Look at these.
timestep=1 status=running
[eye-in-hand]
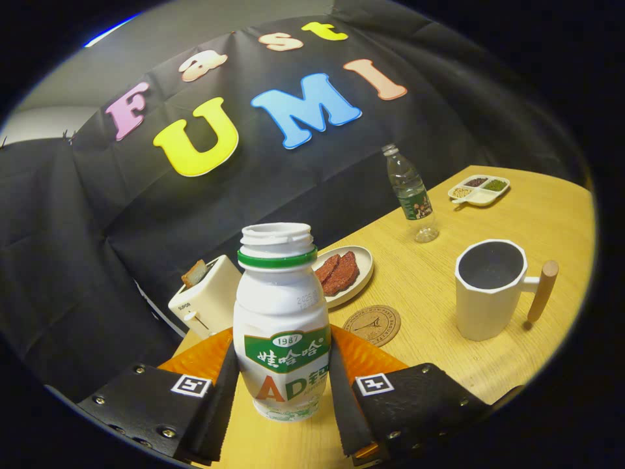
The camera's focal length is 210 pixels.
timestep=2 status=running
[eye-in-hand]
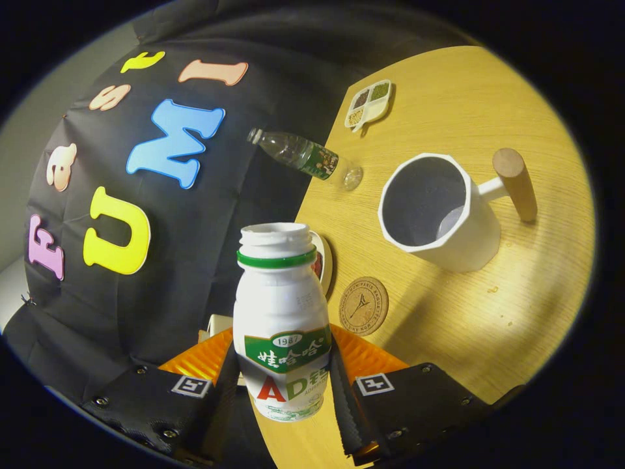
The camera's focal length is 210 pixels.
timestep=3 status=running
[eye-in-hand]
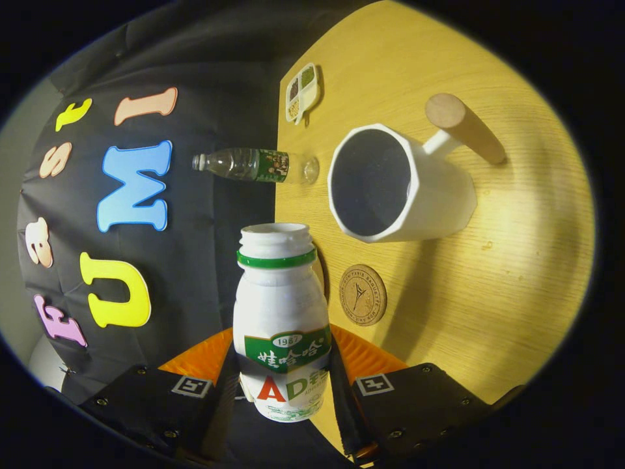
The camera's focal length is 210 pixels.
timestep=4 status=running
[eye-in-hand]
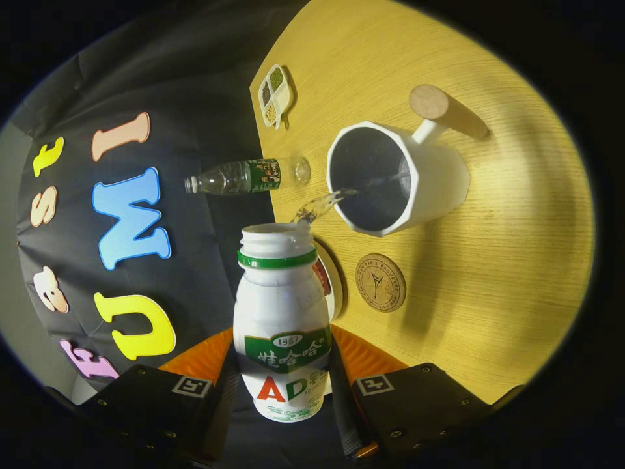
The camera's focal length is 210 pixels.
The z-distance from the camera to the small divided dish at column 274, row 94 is thirty-eight centimetres.
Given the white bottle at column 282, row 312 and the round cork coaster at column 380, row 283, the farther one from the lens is the round cork coaster.
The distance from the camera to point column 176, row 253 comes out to fifty-eight centimetres.
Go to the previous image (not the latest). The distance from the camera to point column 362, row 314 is twenty-eight centimetres.
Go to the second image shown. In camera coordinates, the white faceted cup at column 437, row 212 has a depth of nineteen centimetres.
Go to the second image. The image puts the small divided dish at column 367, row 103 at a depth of forty-three centimetres.
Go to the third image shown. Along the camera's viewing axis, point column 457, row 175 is thirteen centimetres out.
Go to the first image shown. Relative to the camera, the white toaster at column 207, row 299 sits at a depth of thirty-six centimetres.
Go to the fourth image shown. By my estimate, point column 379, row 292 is twenty-nine centimetres from the camera.
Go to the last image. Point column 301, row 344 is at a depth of nine centimetres.
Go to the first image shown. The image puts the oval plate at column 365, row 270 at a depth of forty-two centimetres.
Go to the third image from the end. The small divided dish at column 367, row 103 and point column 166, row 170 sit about sixty-four centimetres from each other.
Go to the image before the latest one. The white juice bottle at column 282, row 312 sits nine centimetres from the camera.
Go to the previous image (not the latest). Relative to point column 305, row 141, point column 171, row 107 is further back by ten centimetres.
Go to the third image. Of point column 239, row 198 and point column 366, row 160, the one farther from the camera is point column 239, row 198.
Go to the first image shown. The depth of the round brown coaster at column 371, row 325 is twenty-eight centimetres.
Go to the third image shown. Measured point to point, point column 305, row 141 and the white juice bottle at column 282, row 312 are forty-three centimetres apart.
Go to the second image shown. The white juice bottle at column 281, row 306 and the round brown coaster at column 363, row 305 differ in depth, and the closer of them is the white juice bottle.
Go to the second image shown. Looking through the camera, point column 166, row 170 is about fifty-five centimetres away.
